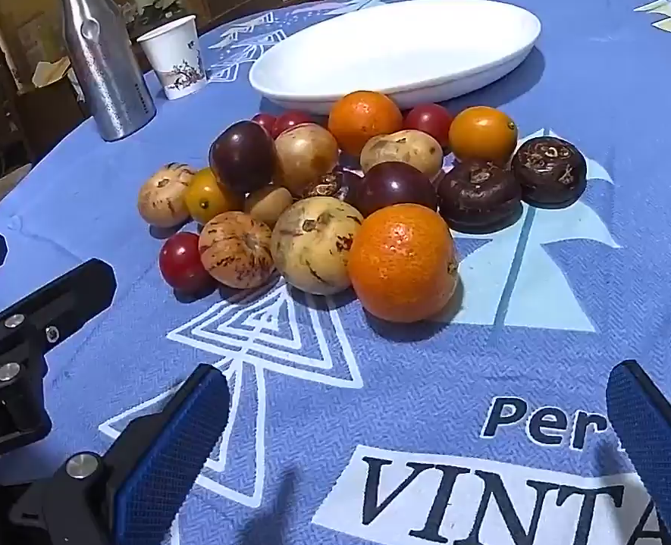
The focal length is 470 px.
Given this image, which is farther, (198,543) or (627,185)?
(627,185)

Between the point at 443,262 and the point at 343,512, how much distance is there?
0.318ft

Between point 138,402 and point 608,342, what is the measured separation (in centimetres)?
20.5

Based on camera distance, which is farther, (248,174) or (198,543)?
(248,174)

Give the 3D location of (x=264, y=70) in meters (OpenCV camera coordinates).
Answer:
(-0.071, -0.182, 0.397)

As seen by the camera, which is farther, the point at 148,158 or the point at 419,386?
the point at 148,158

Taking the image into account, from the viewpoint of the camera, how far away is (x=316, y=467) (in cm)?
15.6

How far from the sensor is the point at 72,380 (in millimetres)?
221

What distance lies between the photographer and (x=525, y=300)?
0.184 m

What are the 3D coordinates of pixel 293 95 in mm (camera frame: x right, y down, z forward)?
(-32, -121, 307)

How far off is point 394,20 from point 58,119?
152.4 centimetres

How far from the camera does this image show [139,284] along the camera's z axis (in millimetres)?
266

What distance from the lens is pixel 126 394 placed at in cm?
20.5

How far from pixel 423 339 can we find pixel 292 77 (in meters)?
0.321

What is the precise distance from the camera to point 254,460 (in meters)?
0.165

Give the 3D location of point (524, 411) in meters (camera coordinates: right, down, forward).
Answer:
(0.064, 0.050, 0.148)

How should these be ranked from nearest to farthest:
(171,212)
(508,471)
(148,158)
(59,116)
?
(508,471), (171,212), (148,158), (59,116)

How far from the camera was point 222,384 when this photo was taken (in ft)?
0.364

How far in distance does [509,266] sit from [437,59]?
0.844ft

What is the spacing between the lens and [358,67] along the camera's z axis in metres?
0.407

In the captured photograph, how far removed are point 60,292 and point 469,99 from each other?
11.67 inches

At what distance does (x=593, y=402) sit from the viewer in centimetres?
14.2

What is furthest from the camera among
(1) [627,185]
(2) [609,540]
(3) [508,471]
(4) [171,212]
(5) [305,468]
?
(4) [171,212]
